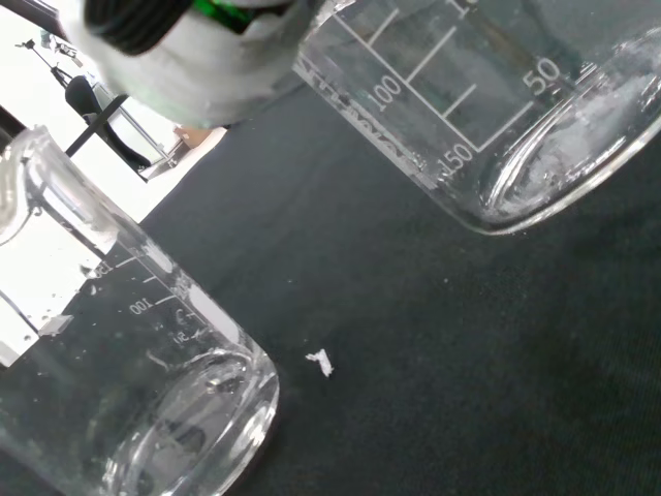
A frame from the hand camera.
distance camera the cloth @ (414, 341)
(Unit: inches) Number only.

6.7

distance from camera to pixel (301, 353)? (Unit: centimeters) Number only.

20.2

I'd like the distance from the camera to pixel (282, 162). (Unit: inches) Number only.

15.9

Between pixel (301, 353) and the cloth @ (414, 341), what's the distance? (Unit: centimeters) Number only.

4.7

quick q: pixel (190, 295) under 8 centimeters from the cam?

nope

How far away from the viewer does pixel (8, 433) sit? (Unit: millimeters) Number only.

163

